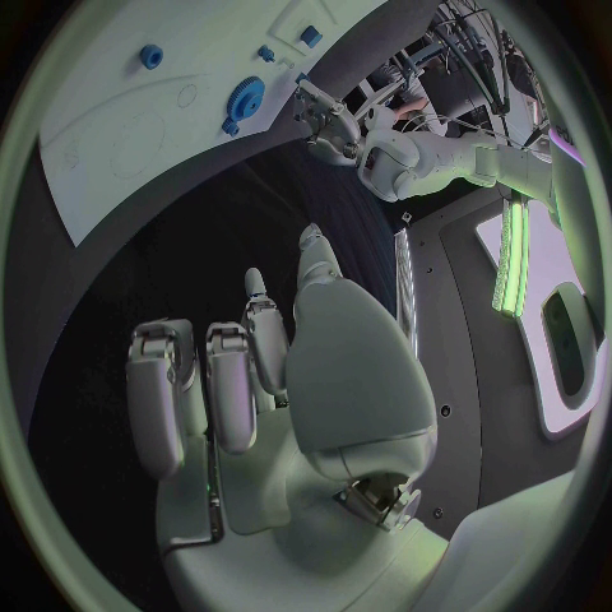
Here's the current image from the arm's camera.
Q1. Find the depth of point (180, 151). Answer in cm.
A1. 15.2 centimeters

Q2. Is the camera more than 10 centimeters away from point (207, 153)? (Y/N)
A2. Y

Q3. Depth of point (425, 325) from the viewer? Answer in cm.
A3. 150.4 centimeters

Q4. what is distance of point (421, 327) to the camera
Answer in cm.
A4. 153.6 centimeters

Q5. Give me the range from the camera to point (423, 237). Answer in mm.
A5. 2179 millimeters

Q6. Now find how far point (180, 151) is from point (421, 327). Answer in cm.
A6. 200.2 centimeters

